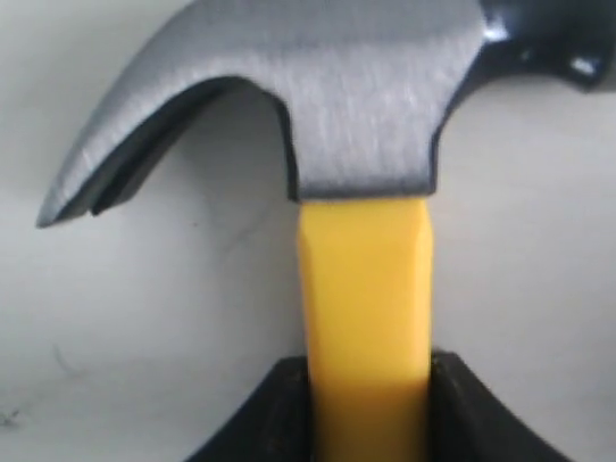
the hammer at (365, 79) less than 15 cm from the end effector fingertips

Yes

